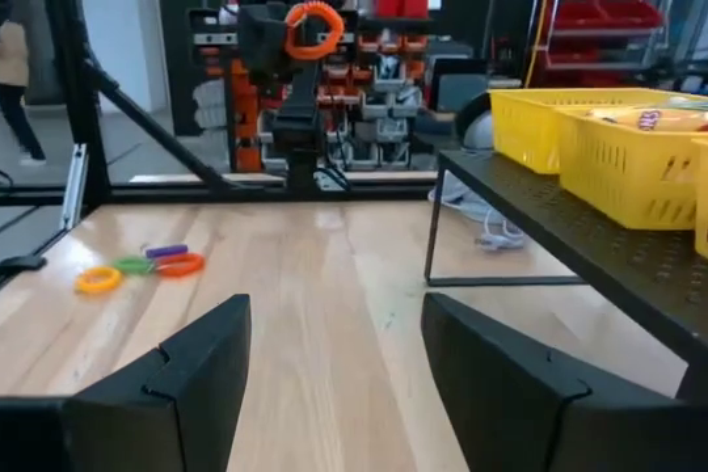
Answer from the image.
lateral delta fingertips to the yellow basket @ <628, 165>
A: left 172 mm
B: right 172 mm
B
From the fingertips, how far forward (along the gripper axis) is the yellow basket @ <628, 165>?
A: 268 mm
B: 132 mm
B
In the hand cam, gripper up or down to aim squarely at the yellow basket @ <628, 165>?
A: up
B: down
A
